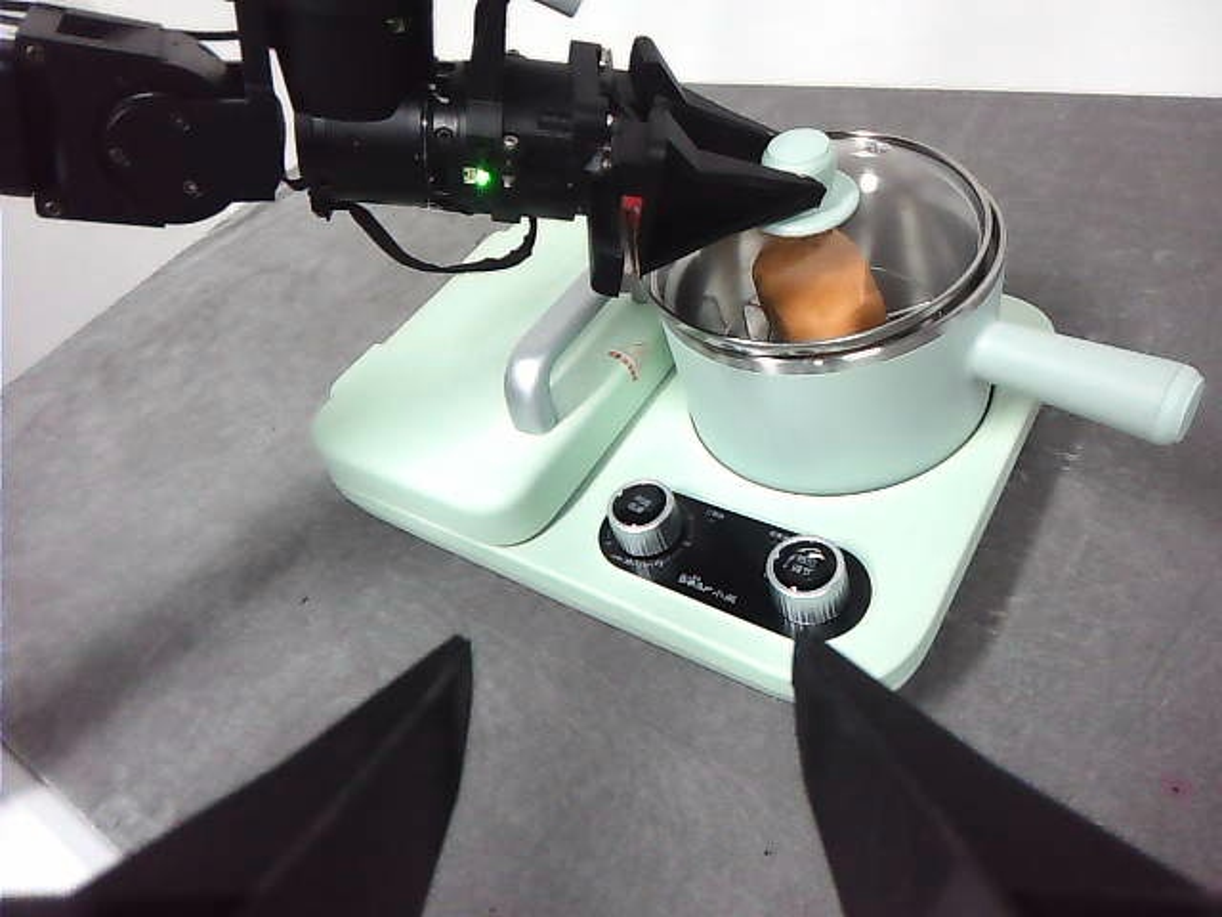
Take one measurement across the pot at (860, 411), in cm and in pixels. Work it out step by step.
Actual span ~ 15.0 cm
Edges: (894, 138), (945, 457)
Apparent span = sqrt((945 - 894)**2 + (457 - 138)**2) = 323 px
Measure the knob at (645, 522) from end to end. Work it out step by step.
Actual span ~ 3.7 cm
Edges: (632, 482), (656, 554)
Apparent span = sqrt((656 - 632)**2 + (554 - 482)**2) = 76 px
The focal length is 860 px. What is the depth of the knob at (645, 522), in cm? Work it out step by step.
Distance = focal length * actual span / apparent span = 860 * 3.7 / 76 = 41.9 cm
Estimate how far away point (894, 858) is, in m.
0.085
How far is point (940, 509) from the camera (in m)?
0.382
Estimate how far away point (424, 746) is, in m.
0.100
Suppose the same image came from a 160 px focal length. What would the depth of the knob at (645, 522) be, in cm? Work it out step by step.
Distance = focal length * actual span / apparent span = 160 * 3.7 / 76 = 7.8 cm
